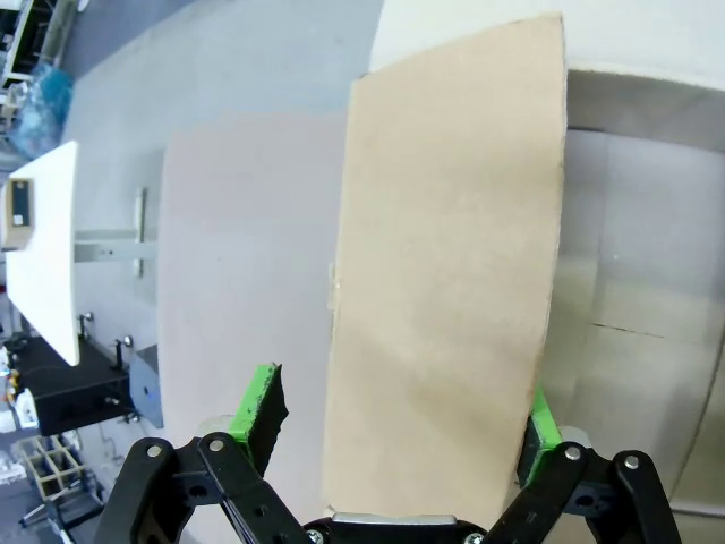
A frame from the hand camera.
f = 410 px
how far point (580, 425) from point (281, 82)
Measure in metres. 1.191 m
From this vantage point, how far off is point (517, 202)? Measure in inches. 4.7 in
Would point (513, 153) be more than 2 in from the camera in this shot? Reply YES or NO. YES
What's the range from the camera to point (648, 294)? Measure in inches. 8.6 in
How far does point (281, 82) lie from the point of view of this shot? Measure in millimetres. 1097 mm
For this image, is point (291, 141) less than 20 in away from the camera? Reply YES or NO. YES
